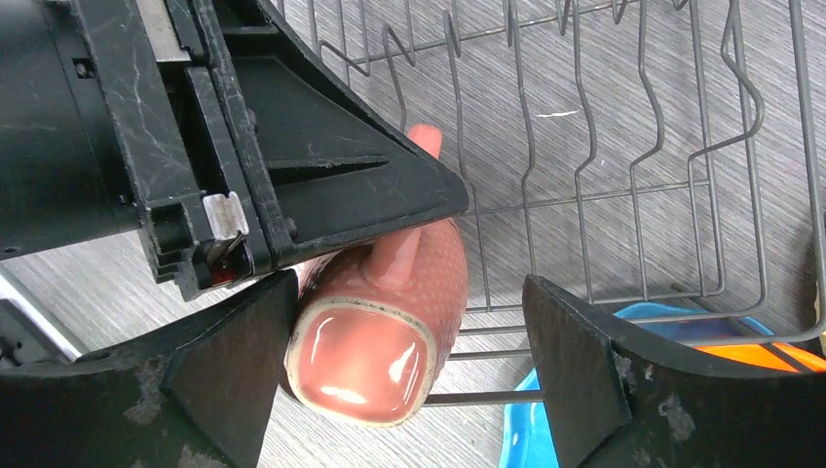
- Relative to the TCP, is the blue white-dotted scalloped plate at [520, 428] off to the right? Return JSON.
- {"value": true}
- Figure out the distance from the fingertips to the pinkish-tan mug. (in cm) Roughly is fine. Return JSON.
- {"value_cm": 2}
- Report the distance the dish rack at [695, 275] lies ahead of the fingertips along the gripper's heading. (in cm) Roughly is fine. Return JSON.
- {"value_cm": 6}
- Exercise: find the lateral displacement from the fingertips to the dish rack. (in cm) Roughly is fine. Return JSON. Positive means left.
- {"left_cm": -17}
